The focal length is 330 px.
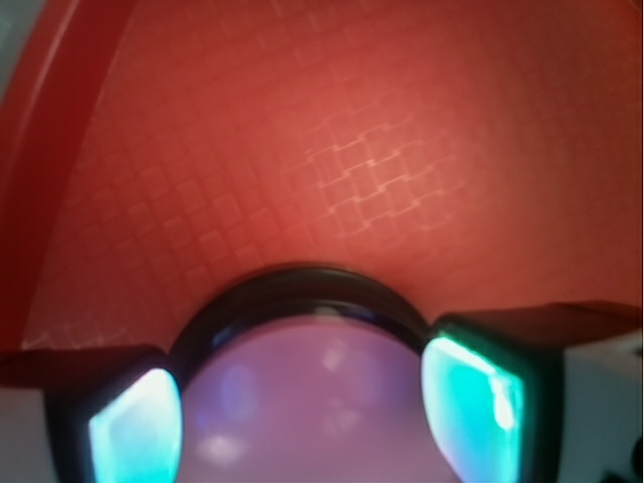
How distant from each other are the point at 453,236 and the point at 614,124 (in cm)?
7.7

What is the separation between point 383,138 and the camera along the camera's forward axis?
10.3cm

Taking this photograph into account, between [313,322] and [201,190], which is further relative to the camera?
[201,190]

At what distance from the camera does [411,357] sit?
7.7 cm

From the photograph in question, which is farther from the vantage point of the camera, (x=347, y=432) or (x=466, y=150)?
(x=466, y=150)

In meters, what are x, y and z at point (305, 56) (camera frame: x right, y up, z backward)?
(0.000, 0.057, -0.099)

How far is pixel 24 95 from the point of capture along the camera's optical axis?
78 mm

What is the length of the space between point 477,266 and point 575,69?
79 mm

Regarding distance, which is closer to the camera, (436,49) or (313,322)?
(313,322)

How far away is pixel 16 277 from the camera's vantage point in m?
0.092

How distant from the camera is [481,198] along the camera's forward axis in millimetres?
108

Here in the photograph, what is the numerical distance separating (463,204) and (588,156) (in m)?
0.052

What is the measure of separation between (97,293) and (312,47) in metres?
0.101

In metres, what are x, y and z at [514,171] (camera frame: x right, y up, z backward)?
(0.070, 0.025, -0.108)

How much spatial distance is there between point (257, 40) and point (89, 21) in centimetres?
4.7

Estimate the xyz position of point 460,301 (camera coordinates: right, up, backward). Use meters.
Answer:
(0.052, -0.019, -0.111)

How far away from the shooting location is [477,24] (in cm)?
10.2

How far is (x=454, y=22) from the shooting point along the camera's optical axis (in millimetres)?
101

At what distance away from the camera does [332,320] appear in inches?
2.94

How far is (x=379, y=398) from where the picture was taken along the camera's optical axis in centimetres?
7.7

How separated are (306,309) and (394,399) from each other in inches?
1.19
